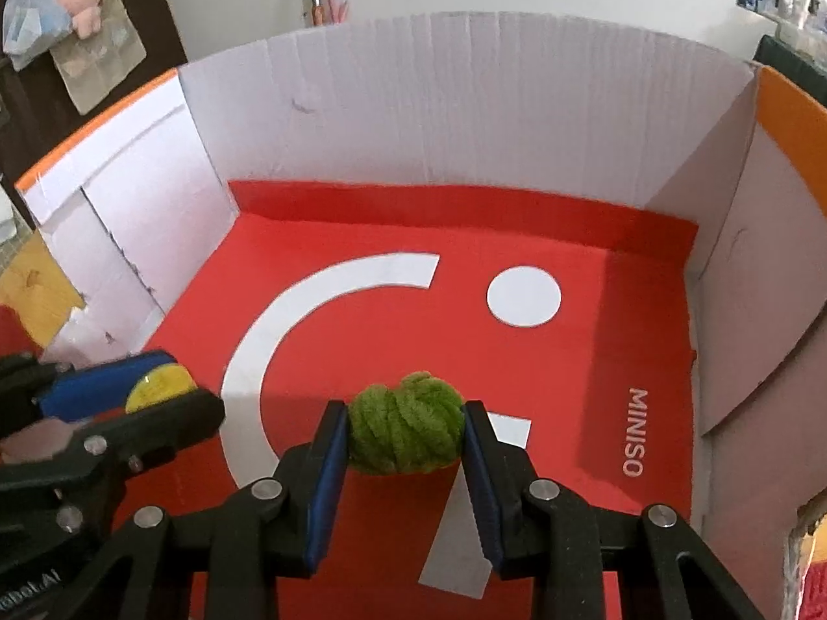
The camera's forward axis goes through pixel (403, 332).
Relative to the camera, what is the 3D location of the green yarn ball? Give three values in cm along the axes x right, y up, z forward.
0.1, -3.2, 10.6

